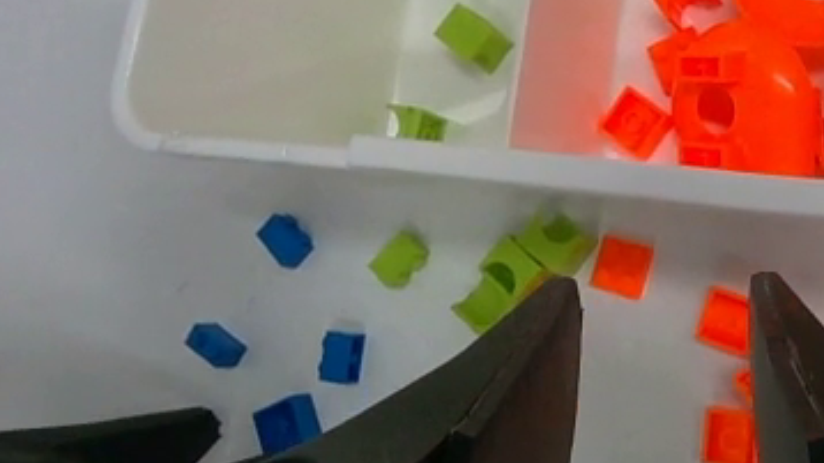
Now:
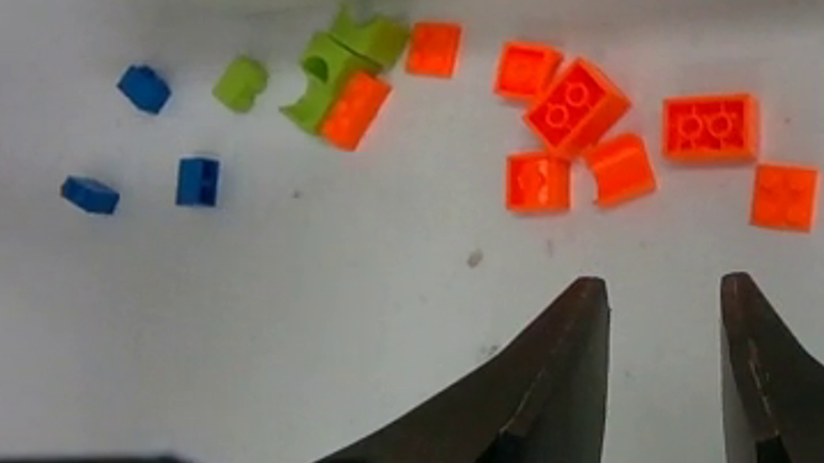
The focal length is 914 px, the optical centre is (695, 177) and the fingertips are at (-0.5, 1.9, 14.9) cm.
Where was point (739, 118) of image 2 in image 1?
out of view
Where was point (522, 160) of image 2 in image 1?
[722, 415]
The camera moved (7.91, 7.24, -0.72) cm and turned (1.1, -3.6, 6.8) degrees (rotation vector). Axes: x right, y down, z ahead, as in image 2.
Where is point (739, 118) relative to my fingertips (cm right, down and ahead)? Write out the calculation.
Match in image 1: out of view, so can't triangulate
Depth ≈ 23.8 cm
Right of the camera = (x - centre x) × depth / focal length = (739 - 695) × 23.8 / 914 = 1.1 cm
Down from the camera = (y - centre y) × depth / focal length = (118 - 177) × 23.8 / 914 = -1.5 cm
From the fingertips = (right, down, depth) - fingertips = (1.1, -1.5, 23.8) - (-0.5, 1.9, 14.9) = (1.6, -3.4, 8.9) cm
Between the fingers? no
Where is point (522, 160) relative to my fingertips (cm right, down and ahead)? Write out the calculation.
Match in image 1: (722, 415)
Lens distortion: small
Corrected for the turn = (722, 415) rotated by (-1.1, 3.6, -6.8) degrees = (809, 427)
Shift in x = 809 - 522 = 287 px
Pixels from centre = 809 - 695 = 114 px
Depth = (focal length × move right - pixels from centre × move ahead) / shift = (914 × 7.91 - 114 × (-0.72)) / 287 = (7229.74 - (-82.08)) / 287 = 7311.82 / 287 = 25.5 cm
Right of the camera = (x - centre x) × depth / focal length = (522 - 695) × 25.5 / 914 = -4.8 cm
Down from the camera = (y - centre y) × depth / focal length = (160 - 177) × 25.5 / 914 = -0.5 cm
From the fingertips = (right, down, depth) - fingertips = (-4.8, -0.5, 25.5) - (-0.5, 1.9, 14.9) = (-4.3, -2.4, 10.6) cm
Between the fingers? no
